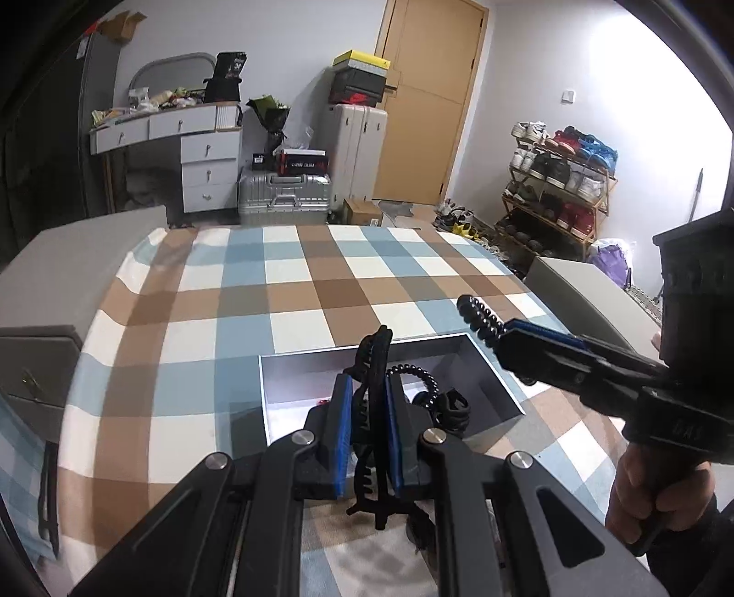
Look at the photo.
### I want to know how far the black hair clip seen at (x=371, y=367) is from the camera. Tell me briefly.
I'd say 4.8 inches.

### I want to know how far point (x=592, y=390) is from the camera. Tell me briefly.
I'd say 3.2 inches.

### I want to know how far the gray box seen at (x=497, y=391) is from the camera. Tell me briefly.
I'd say 8.3 inches.

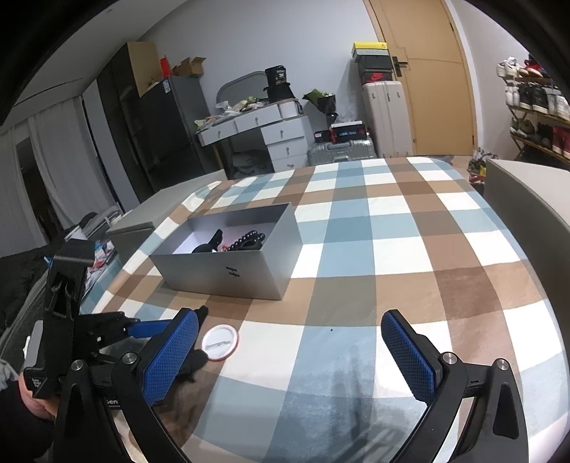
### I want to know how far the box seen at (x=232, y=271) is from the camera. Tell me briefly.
I'd say 8.4 inches.

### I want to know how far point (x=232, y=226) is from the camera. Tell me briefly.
I'd say 12.0 inches.

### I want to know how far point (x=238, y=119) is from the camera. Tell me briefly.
I'd say 61.3 inches.

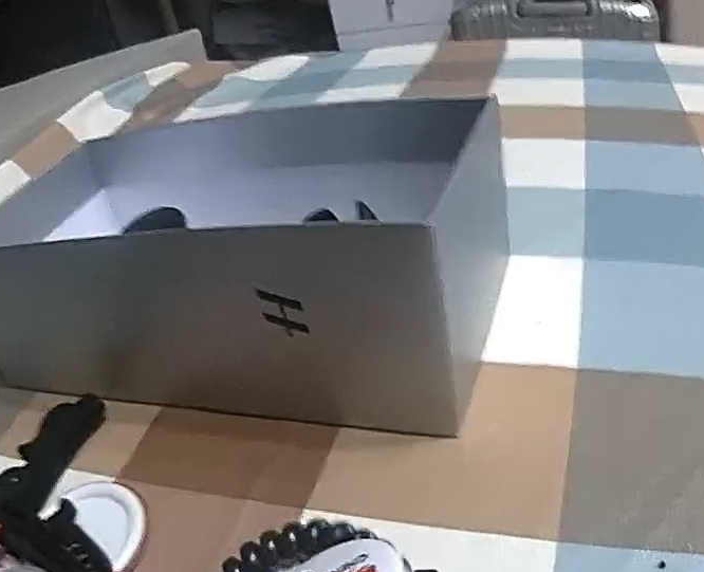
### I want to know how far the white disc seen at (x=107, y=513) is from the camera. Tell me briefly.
I'd say 6.5 inches.

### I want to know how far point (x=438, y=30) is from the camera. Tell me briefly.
I'd say 64.8 inches.

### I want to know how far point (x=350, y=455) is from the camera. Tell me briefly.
I'd say 6.8 inches.

